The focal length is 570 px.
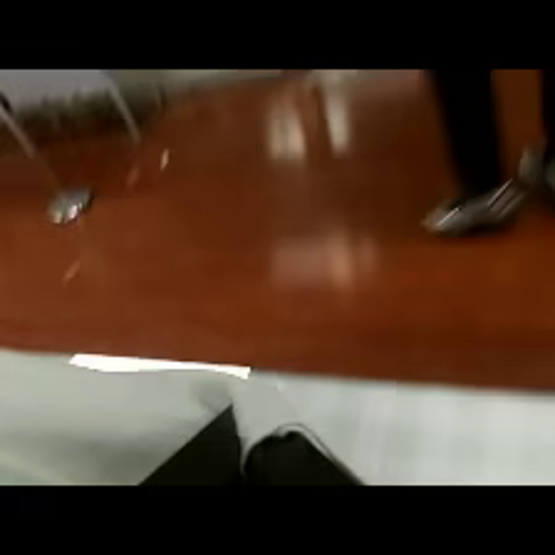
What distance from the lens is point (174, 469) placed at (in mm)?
141

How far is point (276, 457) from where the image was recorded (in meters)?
0.150

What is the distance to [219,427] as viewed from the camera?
0.565ft
